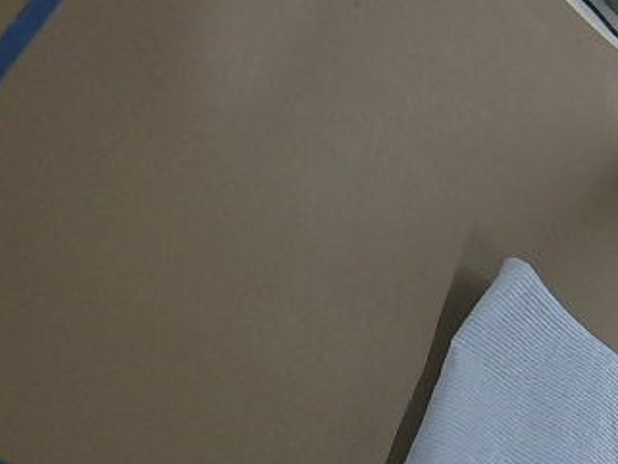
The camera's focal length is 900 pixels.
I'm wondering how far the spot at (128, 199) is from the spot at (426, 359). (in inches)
6.6in.
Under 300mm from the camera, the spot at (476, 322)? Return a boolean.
False
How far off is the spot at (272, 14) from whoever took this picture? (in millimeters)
434mm.
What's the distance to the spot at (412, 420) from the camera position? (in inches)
16.8in.
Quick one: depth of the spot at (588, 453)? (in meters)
0.483m.
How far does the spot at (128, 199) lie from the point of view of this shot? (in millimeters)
374mm.
